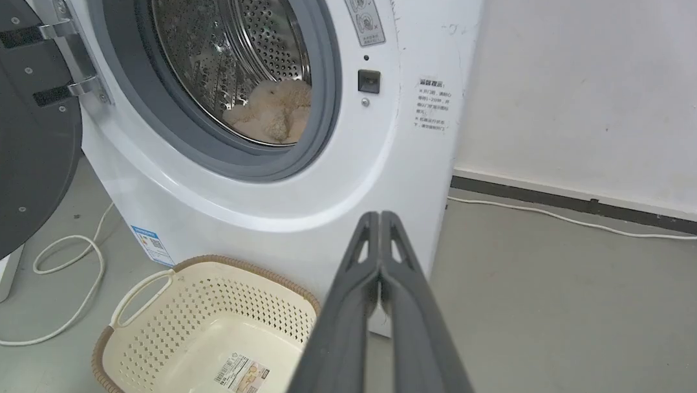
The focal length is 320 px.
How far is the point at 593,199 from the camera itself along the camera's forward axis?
31.41 inches

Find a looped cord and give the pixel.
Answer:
(101, 269)

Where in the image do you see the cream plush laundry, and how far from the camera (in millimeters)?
[269,111], 603 millimeters

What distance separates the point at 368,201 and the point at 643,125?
73.1cm

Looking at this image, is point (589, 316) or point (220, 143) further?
point (589, 316)

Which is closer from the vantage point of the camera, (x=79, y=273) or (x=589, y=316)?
(x=589, y=316)

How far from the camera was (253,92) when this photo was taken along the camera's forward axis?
635mm

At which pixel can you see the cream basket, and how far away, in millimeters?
(153, 355), 546 millimeters

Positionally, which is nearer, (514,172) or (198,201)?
(198,201)

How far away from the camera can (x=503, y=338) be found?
1.931 ft

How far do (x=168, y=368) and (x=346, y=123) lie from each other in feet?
1.77

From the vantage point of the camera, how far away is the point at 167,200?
1.829ft

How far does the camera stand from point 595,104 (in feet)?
2.24

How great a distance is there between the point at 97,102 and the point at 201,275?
318mm

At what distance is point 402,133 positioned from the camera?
12.49 inches

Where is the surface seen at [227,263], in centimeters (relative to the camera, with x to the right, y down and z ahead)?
(-21.4, 11.7, 57.3)

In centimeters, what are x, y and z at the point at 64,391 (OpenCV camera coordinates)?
(-49.9, 34.2, 55.5)

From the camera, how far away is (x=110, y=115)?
50.9 centimetres

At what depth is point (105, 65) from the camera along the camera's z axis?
1.481 ft

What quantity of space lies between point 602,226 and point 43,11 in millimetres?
1180
